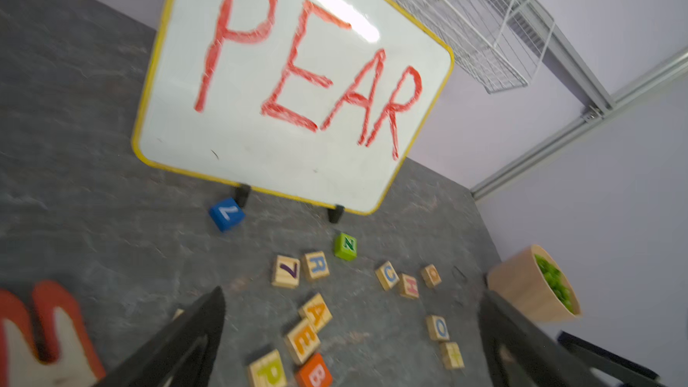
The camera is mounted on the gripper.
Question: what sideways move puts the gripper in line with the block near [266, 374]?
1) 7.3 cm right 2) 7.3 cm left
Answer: 2

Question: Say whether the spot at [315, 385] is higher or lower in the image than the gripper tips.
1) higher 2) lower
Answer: 2

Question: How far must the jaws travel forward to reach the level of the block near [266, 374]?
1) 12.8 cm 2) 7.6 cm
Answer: 2

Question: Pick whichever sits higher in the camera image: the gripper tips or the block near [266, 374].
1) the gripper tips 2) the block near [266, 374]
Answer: 1

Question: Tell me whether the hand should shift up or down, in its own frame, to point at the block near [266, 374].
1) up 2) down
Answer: 2

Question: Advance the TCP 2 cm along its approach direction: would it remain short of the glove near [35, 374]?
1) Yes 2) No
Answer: 1

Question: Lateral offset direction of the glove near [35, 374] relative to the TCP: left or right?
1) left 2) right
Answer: 1

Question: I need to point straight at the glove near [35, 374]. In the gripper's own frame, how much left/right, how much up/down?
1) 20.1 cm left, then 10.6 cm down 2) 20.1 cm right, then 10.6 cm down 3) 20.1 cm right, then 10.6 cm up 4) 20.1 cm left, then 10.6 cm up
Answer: 1

